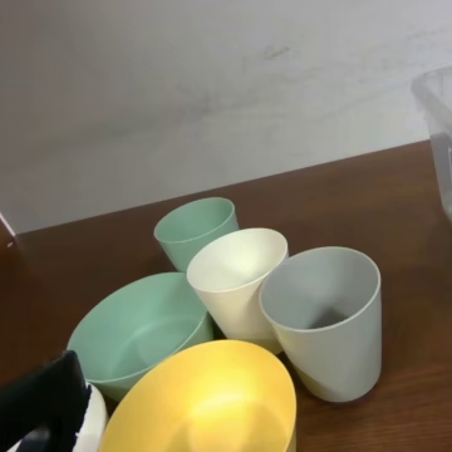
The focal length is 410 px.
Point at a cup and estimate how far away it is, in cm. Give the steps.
Location: (320, 293)
Opposite edges: (320, 247), (320, 397)
Size in the image = 397 − 247 = 150 px
Physical size ≈ 9.8 cm
Distance = focal length × physical size / size in the image = 410 × 9.8 / 150 = 26.8 cm
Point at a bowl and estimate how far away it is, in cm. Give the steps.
Location: (211, 402)
Opposite edges: (127, 396), (294, 396)
Size in the image = 294 − 127 = 167 px
Physical size ≈ 10.8 cm
Distance = focal length × physical size / size in the image = 410 × 10.8 / 167 = 26.5 cm
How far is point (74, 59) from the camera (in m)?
0.562
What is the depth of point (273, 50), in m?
0.544
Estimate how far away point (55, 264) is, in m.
0.571
